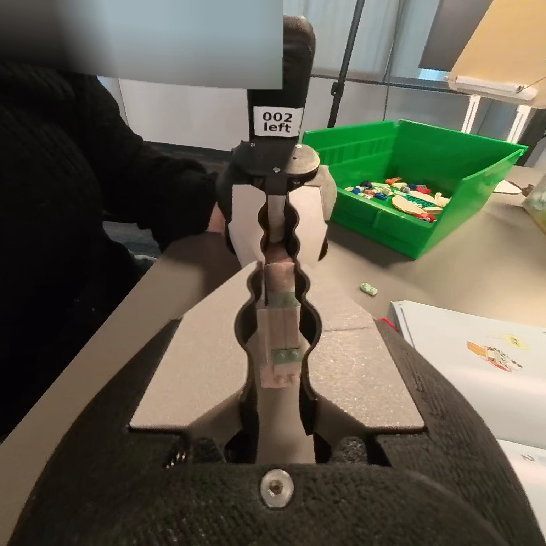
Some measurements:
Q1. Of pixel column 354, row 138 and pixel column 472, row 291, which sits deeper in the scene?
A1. Looks like pixel column 354, row 138.

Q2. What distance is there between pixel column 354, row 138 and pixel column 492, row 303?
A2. About 0.32 m, straight-line.

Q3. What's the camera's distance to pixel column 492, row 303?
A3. Depth: 0.29 m.

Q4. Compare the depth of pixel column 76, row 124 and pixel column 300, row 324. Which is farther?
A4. That's pixel column 76, row 124.

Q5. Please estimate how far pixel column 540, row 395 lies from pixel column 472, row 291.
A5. They're about 0.13 m apart.

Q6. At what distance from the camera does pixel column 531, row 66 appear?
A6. Close to 0.50 m.

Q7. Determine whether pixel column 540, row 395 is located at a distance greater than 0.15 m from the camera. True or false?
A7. true

